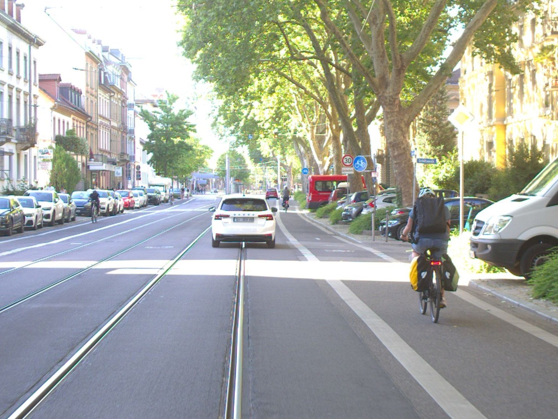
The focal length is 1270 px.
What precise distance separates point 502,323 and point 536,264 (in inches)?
177

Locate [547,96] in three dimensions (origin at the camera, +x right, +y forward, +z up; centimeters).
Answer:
(1575, 7518, 658)

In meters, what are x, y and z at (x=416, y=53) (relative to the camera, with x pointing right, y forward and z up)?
(5.09, 47.33, 5.72)

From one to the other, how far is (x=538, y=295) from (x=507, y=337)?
4.89m

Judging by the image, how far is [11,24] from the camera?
79.2 meters

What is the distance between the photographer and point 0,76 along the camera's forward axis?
2994 inches

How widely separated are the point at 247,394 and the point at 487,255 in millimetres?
11784

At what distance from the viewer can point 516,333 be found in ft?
48.9

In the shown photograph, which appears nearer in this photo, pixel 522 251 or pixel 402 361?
pixel 402 361

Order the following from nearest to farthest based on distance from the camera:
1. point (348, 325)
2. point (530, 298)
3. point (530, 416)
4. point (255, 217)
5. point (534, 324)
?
1. point (530, 416)
2. point (348, 325)
3. point (534, 324)
4. point (530, 298)
5. point (255, 217)

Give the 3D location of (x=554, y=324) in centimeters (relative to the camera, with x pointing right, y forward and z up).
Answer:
(346, 1611, -143)

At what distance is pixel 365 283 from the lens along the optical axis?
71.6 feet

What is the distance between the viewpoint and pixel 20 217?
1889 inches

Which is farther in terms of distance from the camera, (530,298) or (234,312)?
(530,298)

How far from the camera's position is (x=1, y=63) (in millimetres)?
76226

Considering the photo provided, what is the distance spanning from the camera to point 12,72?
79.4 m

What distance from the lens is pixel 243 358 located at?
12073mm

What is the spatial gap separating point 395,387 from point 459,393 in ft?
1.74

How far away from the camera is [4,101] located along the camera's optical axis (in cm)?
7770

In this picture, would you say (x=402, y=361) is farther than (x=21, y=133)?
No

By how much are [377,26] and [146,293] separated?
35.2 metres

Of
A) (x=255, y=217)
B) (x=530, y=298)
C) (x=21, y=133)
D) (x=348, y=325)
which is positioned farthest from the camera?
(x=21, y=133)

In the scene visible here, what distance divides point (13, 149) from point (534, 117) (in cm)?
3096
